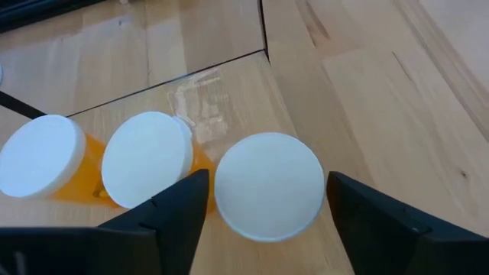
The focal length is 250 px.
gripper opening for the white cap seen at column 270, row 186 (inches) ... 1.9
